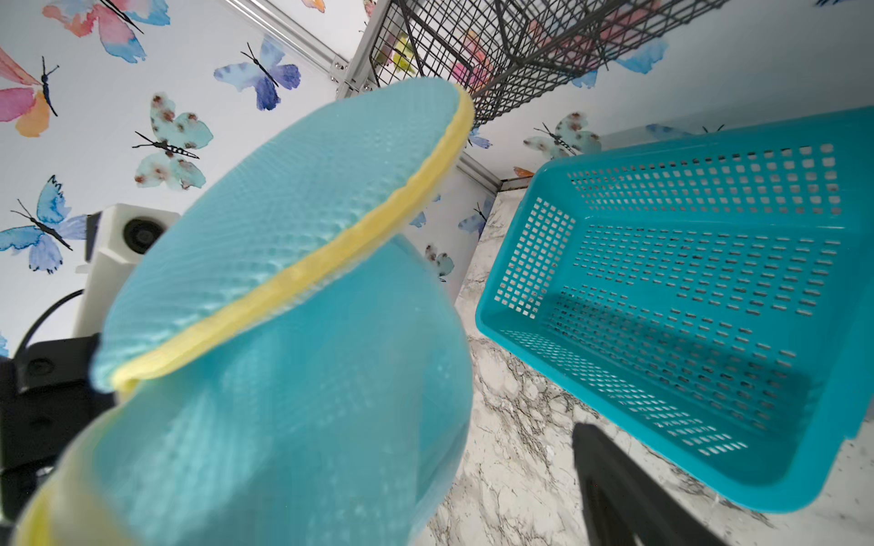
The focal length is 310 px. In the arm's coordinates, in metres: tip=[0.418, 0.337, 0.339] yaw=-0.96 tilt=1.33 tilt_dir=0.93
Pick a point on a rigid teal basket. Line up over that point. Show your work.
Rigid teal basket: at (681, 287)
Where the gripper would land: (759, 516)
Error right in the image ≈ 0.034 m, after correcting for the viewing angle (in raw pixels, the point is left of the landing spot)
Error up in the image ≈ 0.196 m
Image right, in the arm's axes = (cos(yaw), sin(yaw)) = (cos(-0.96), sin(-0.96)) = (0.574, -0.819)
Image up, in the arm's axes = (-sin(yaw), cos(yaw)) = (0.819, 0.574)
Move = error right * image right + error up * image up = 0.034 * (0.574, -0.819) + 0.196 * (0.819, 0.574) = (0.180, 0.085) m
Goal = tip + move = (0.418, 0.337) + (0.180, 0.085) = (0.598, 0.422) m
Distance to move = sqrt(0.180^2 + 0.085^2) = 0.199 m
Lined up to begin with (within 0.02 m)? 0.199 >= 0.02, so no
